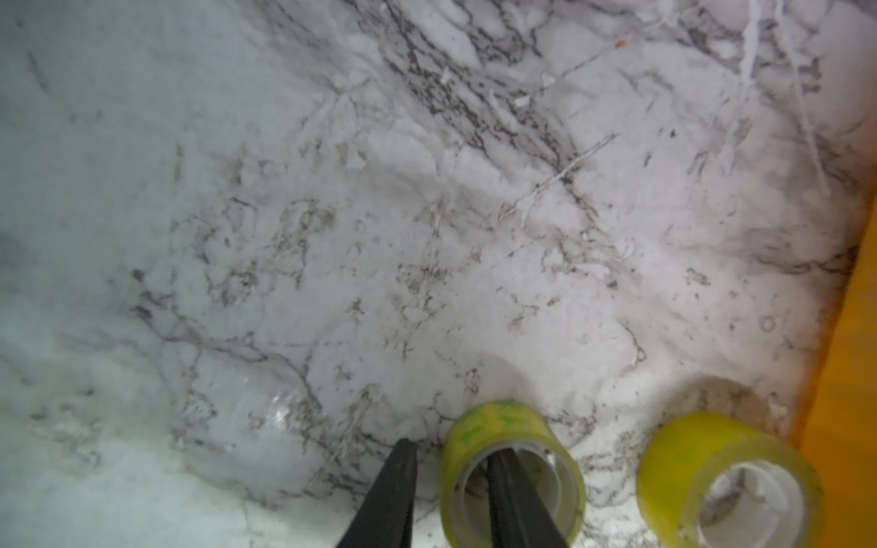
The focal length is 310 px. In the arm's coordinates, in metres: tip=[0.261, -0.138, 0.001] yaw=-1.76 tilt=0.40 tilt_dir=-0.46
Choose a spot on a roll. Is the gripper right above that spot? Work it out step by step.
Roll: pixel (729, 489)
Where the gripper would land: (448, 452)
Error right in the picture ~ 0.088 m
Error up in the picture ~ -0.012 m
Picture right, in the arm's axes = (cos(yaw), sin(yaw)) = (cos(-1.76), sin(-1.76)) = (-0.188, -0.982)
Picture up, in the arm's axes = (-sin(yaw), cos(yaw)) = (0.982, -0.188)
Move = error right * picture right + error up * picture up = 0.088 * (-0.188, -0.982) + (-0.012) * (0.982, -0.188) = (-0.028, -0.084) m
Goal = tip + move = (0.261, -0.138) + (-0.028, -0.084) = (0.233, -0.222) m
Length of the move = sqrt((-0.028)**2 + (-0.084)**2) = 0.089 m
Lined up (within 0.02 m)? 0.089 >= 0.02, so no
